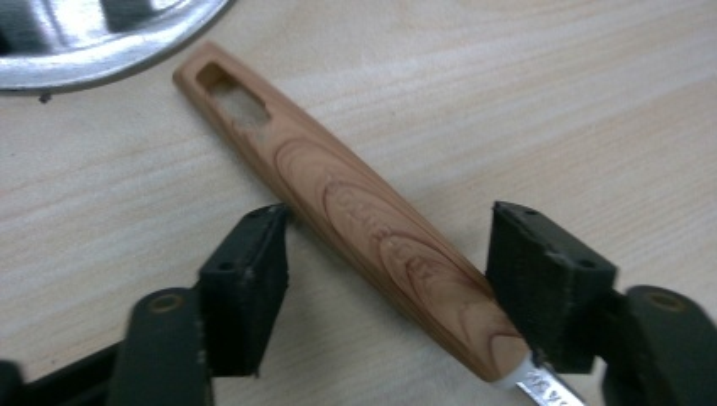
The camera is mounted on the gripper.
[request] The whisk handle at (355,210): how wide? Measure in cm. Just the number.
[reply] 2.2
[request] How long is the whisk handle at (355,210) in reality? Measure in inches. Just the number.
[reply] 4.7
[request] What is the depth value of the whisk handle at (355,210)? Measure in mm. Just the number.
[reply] 96
